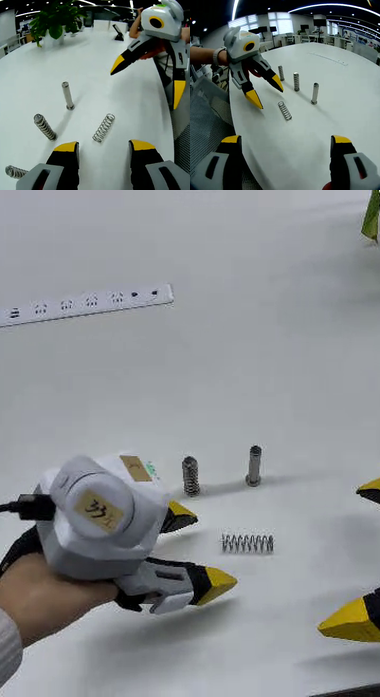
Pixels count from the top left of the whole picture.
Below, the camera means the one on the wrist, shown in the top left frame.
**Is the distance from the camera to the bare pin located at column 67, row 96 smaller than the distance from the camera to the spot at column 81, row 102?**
yes

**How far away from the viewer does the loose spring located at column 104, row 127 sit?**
16.1 cm

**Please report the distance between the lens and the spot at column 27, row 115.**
17.8 cm

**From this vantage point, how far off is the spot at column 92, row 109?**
19.6 cm

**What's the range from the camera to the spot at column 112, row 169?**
11.3 cm

